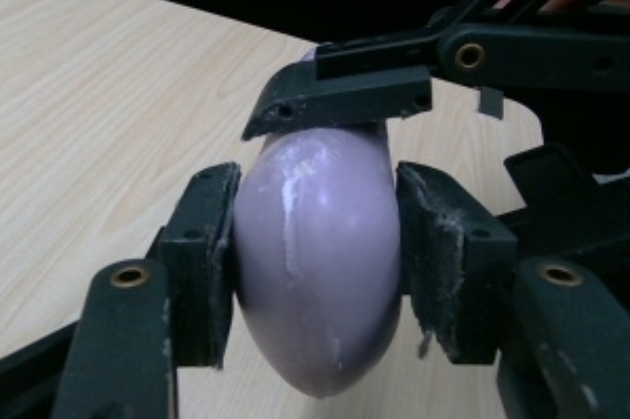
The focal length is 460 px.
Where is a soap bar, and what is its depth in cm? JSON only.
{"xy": [317, 262], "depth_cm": 6.7}
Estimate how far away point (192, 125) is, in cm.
33.3
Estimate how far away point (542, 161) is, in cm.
14.4
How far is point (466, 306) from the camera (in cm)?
7.2
